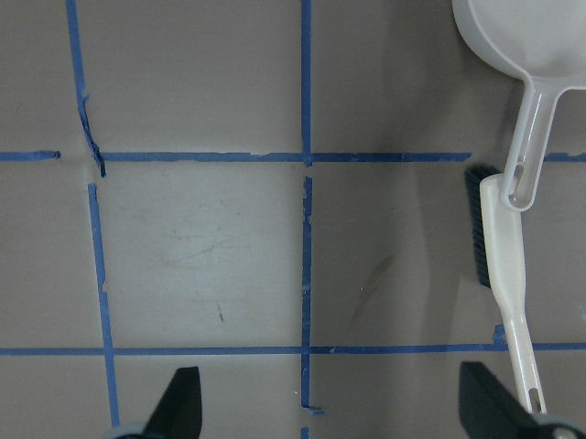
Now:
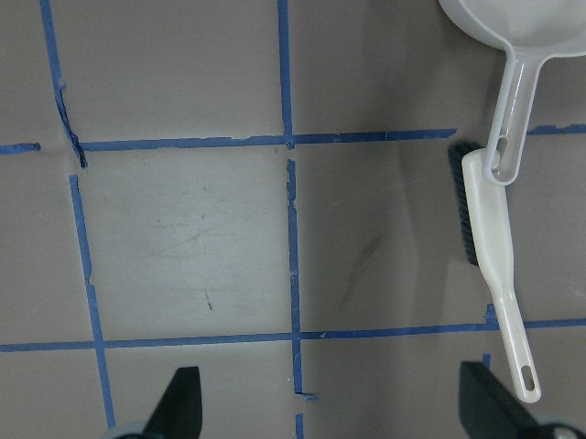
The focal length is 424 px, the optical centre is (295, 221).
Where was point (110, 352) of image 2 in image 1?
[119, 359]
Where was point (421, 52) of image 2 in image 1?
[440, 77]
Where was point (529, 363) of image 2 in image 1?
[536, 385]
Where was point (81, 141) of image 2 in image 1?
[101, 151]
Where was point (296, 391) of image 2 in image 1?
[302, 405]
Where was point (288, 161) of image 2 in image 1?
[306, 178]
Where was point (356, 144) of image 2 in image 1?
[373, 164]
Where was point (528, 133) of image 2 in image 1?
[543, 161]
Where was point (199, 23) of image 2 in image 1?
[224, 40]
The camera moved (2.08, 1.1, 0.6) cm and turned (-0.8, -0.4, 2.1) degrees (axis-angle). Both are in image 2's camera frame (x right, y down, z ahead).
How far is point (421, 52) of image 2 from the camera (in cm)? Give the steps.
In image 1: (440, 77)
Lens distortion: small
Corrected for the turn = (440, 77) rotated by (0.8, 0.4, -2.1) degrees = (439, 65)
Parallax in x = 439 - 421 = 18 px
Pixels from centre = 439 - 295 = 144 px
Depth = (focal length · move right - pixels from centre · move ahead) / parallax = (424 · 2.08 - 144 · 0.6) / 18 = (881.92 - 86.4) / 18 = 795.52 / 18 = 44.2 cm
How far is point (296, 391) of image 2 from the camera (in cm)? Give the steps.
In image 1: (302, 405)
Lens distortion: small
Corrected for the turn = (302, 405) rotated by (0.8, 0.4, -2.1) degrees = (312, 398)
Parallax in x = 312 - 296 = 16 px
Pixels from centre = 312 - 295 = 17 px
Depth = (focal length · move right - pixels from centre · move ahead) / parallax = (424 · 2.08 - 17 · 0.6) / 16 = (881.92 - 10.2) / 16 = 871.72 / 16 = 54.5 cm
